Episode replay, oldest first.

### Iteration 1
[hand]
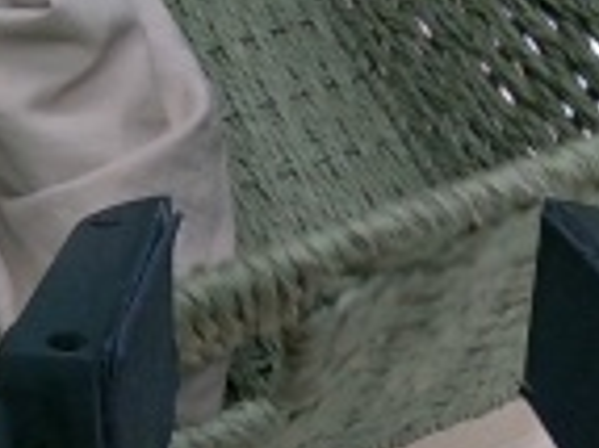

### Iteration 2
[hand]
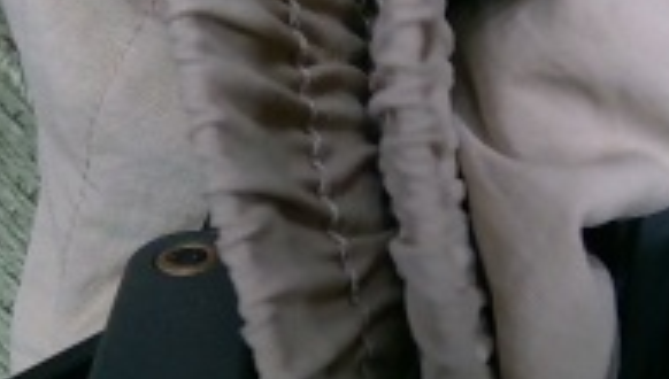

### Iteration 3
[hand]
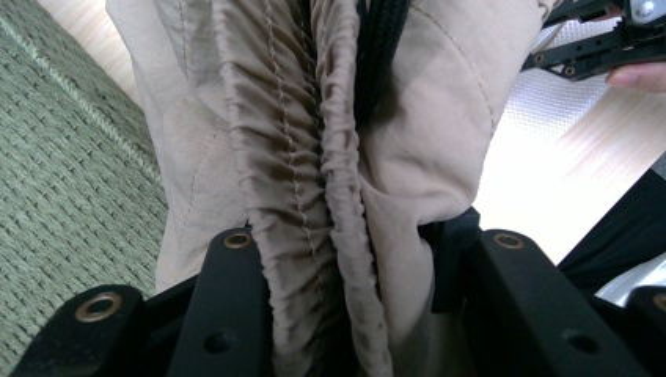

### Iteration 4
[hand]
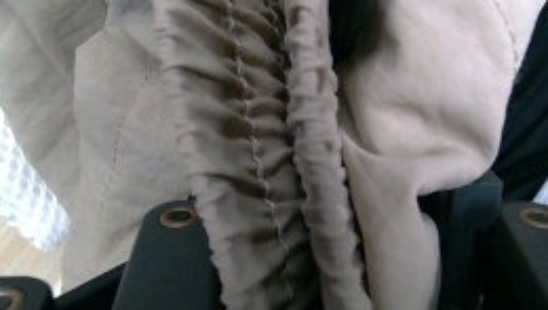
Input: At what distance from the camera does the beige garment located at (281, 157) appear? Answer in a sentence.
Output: Seen from the camera, the beige garment located at (281, 157) lies at a depth of 74 mm.
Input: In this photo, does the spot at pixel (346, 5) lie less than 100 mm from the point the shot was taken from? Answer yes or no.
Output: yes
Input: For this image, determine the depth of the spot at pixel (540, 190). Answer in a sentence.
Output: The distance from the camera to the spot at pixel (540, 190) is 278 mm.
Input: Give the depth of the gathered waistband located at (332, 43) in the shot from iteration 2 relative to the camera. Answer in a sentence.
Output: From the lens, the gathered waistband located at (332, 43) in the shot from iteration 2 is about 73 mm away.
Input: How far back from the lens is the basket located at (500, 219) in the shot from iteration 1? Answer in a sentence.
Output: The basket located at (500, 219) in the shot from iteration 1 has a depth from the camera of 135 mm.
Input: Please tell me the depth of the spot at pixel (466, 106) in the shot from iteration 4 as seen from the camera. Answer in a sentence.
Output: The distance between the lens and the spot at pixel (466, 106) in the shot from iteration 4 is 72 mm.
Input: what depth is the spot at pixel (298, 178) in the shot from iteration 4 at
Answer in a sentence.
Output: The distance from the camera to the spot at pixel (298, 178) in the shot from iteration 4 comes out to 76 mm.
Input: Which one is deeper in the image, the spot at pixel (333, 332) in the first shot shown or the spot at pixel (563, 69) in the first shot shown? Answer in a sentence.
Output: Between the spot at pixel (563, 69) in the first shot shown and the spot at pixel (333, 332) in the first shot shown, the greater distance from the camera belongs to the spot at pixel (563, 69) in the first shot shown.
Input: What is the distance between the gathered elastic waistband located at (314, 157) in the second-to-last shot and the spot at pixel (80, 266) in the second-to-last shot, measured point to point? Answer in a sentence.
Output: As the crow flies, the gathered elastic waistband located at (314, 157) in the second-to-last shot to the spot at pixel (80, 266) in the second-to-last shot is 302 mm.
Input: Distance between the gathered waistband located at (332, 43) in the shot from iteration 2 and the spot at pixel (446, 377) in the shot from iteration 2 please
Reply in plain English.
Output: Straight-line distance, the gathered waistband located at (332, 43) in the shot from iteration 2 to the spot at pixel (446, 377) in the shot from iteration 2: 33 mm.
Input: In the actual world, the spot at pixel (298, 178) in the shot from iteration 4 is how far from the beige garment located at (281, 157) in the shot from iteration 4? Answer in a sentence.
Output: As the crow flies, the spot at pixel (298, 178) in the shot from iteration 4 to the beige garment located at (281, 157) in the shot from iteration 4 is 5 mm.
